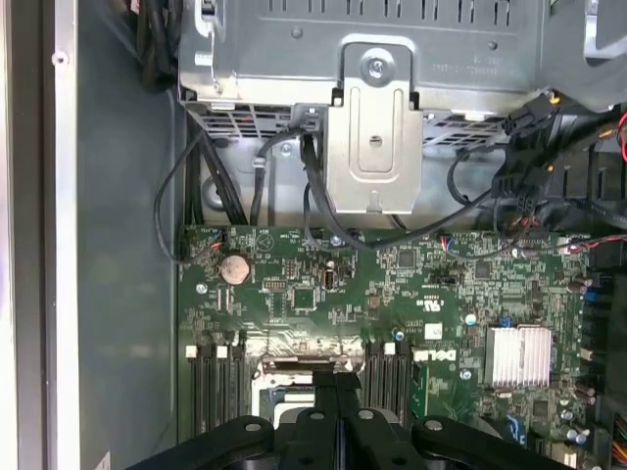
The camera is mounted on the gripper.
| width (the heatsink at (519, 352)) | 5 cm |
